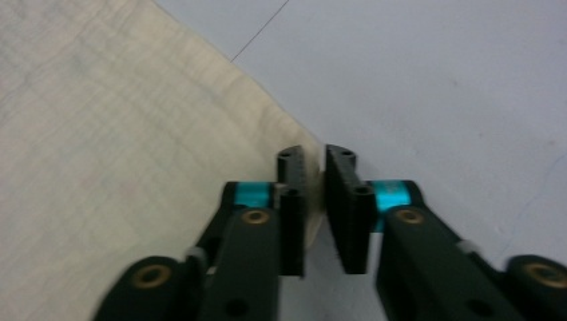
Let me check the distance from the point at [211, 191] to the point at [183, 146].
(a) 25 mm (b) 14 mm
a
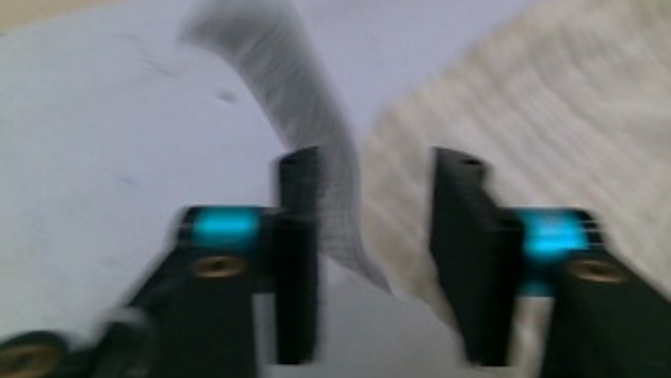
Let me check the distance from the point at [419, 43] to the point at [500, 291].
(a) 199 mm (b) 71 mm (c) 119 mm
a
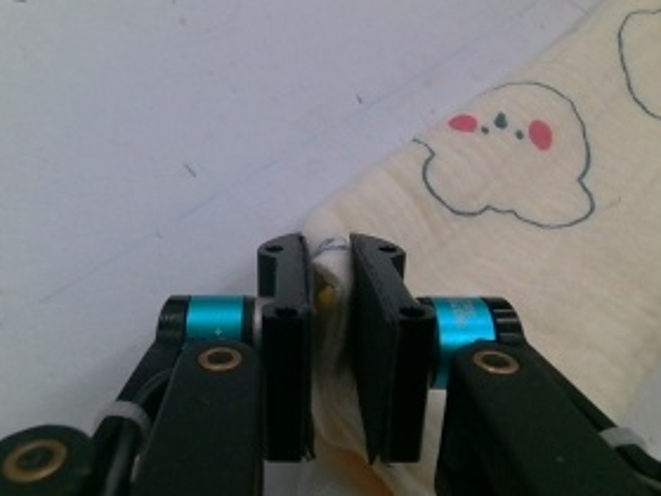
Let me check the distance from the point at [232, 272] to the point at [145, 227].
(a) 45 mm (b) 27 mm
b
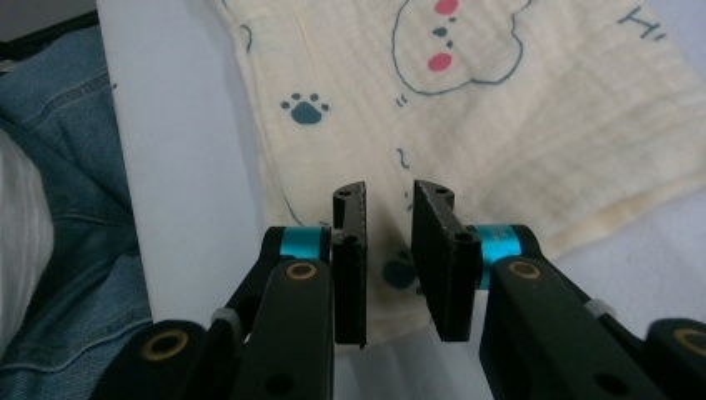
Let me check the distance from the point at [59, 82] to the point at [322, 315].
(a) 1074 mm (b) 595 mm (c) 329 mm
c
